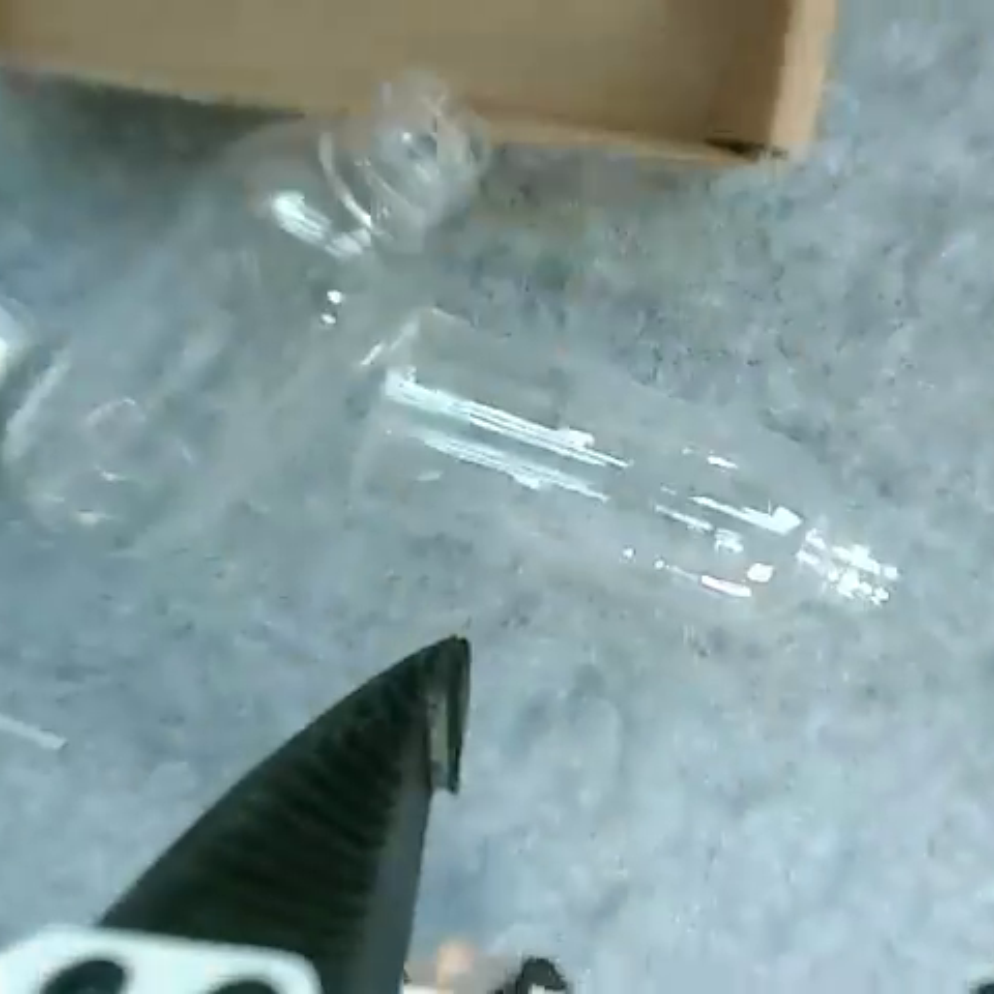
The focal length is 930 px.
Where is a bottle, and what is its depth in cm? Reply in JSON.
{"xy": [174, 402], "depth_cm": 21.1}
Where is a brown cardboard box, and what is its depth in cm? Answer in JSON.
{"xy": [713, 81], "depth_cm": 18.3}
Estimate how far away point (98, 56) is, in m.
0.185
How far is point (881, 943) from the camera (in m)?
0.261
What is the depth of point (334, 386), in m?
0.209
